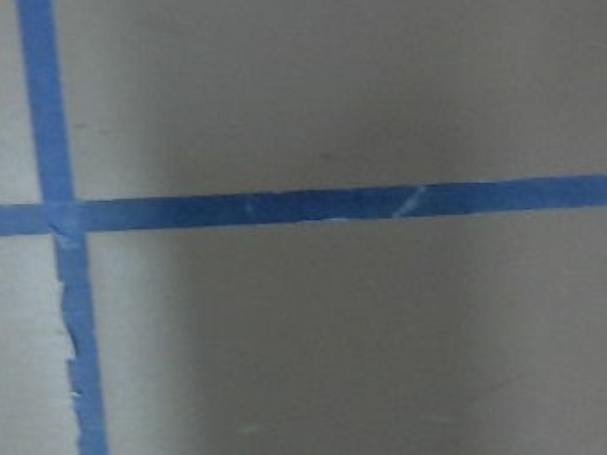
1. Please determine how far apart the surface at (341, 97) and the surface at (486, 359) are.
approximately 8.2 cm
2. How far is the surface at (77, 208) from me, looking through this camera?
approximately 22.1 cm
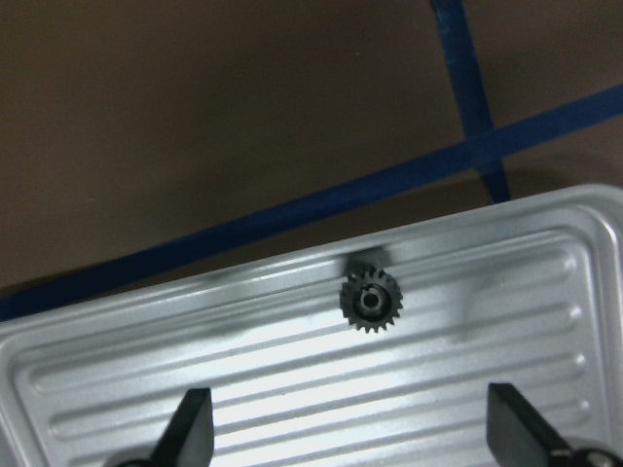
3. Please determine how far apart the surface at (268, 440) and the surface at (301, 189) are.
approximately 10.0 cm
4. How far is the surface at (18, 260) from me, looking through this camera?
approximately 16.5 cm
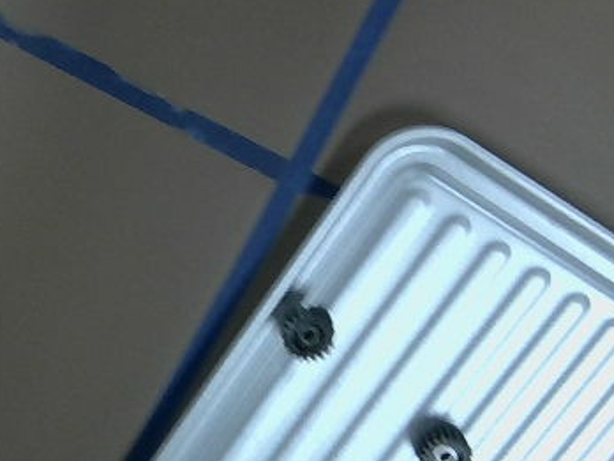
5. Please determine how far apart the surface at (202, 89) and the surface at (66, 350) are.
approximately 12.5 cm
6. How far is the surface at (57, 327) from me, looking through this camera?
approximately 34.0 cm
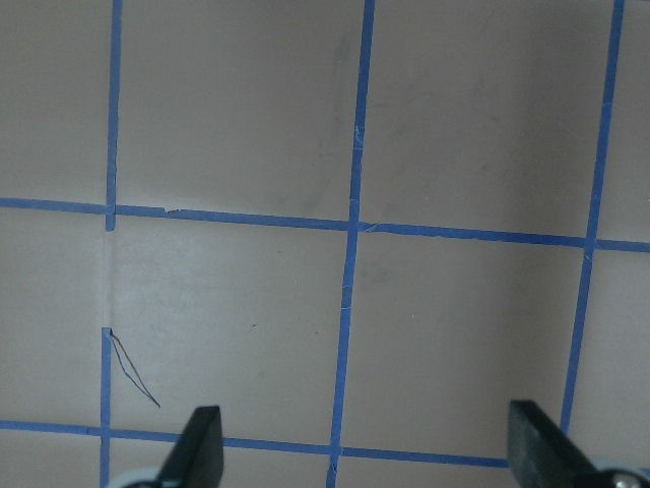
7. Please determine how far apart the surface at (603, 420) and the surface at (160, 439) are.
approximately 47.0 cm
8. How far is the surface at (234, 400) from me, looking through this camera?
approximately 50.0 cm
